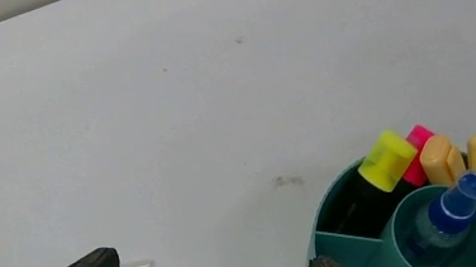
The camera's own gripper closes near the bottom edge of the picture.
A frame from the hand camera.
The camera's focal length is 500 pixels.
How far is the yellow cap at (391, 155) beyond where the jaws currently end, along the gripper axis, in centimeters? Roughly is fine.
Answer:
roughly 14cm
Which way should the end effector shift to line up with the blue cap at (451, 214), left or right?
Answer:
right
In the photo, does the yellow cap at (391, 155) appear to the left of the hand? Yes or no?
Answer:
no
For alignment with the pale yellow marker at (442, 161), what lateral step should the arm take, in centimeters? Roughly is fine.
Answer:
right: 13cm
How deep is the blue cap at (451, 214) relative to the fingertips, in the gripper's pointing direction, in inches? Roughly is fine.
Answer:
roughly 3in
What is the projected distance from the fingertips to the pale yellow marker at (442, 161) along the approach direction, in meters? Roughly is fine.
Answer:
roughly 0.12m
